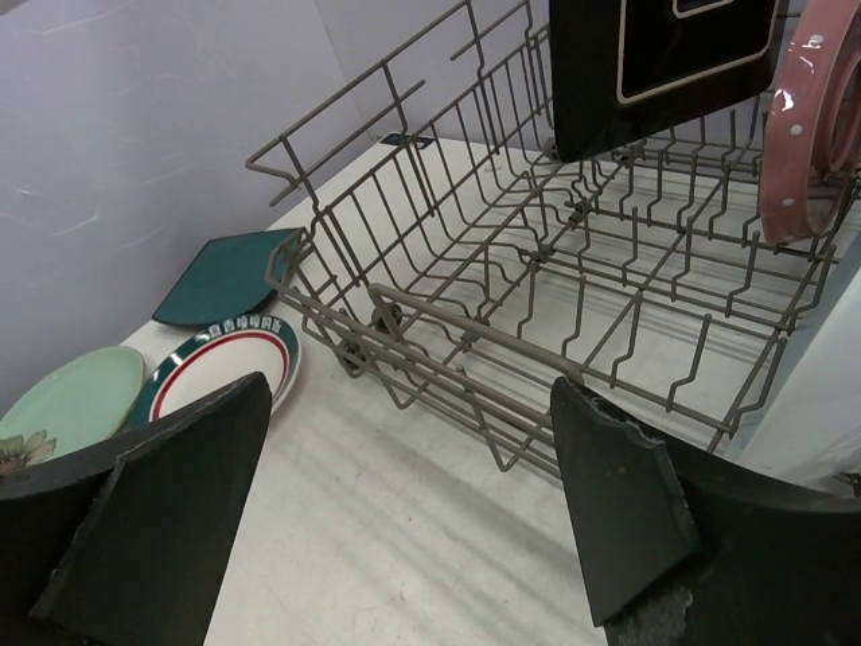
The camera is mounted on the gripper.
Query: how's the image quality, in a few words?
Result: a bit soft and grainy, but clear enough
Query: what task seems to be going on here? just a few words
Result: loading or unloading a dish rack
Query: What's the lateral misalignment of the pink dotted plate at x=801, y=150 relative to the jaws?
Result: Right 242 mm.
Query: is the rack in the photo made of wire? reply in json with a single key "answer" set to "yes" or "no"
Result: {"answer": "yes"}
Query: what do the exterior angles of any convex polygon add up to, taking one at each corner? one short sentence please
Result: they always add up to 360 degrees.
